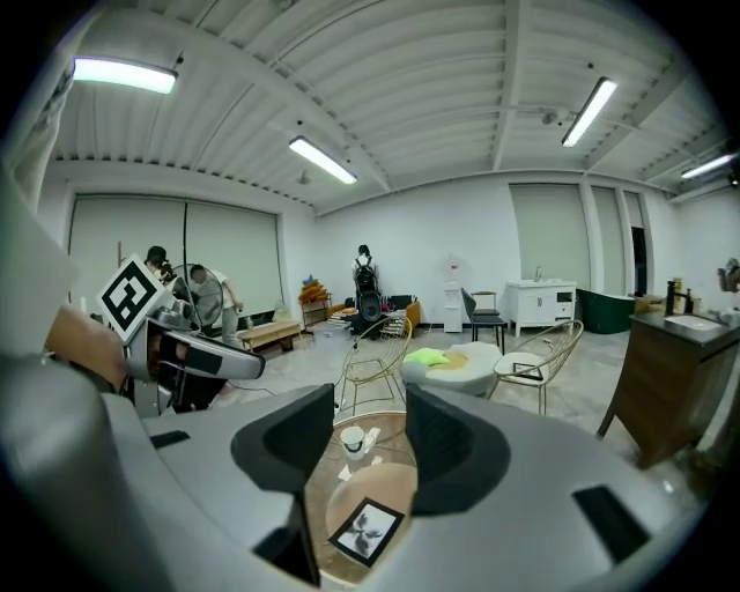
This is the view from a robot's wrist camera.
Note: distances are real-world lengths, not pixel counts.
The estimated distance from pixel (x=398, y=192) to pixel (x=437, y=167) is eighty-four centimetres.
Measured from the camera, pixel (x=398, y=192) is two hundred ninety-five centimetres away.
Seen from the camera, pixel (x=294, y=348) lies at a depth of two hundred sixty-two centimetres.
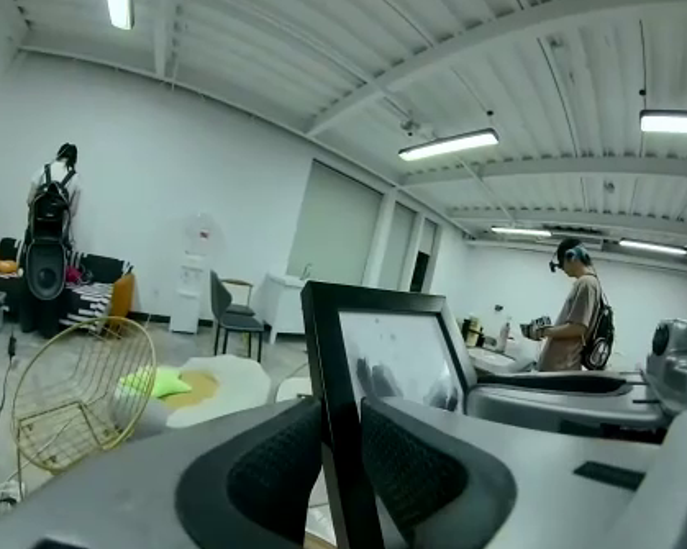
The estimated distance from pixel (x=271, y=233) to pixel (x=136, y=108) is two hundred ten centimetres.
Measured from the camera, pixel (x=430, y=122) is two hundred thirty-five centimetres away.
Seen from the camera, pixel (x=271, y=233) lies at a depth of three hundred centimetres.
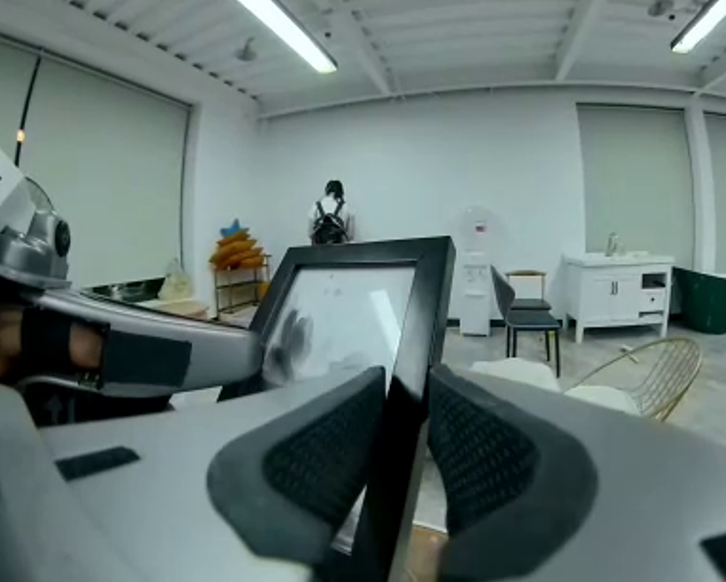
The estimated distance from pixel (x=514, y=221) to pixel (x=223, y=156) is three hundred thirty-four centimetres.
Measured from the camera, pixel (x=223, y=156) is three hundred centimetres away.
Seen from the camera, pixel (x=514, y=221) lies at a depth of two hundred fifty-seven centimetres.
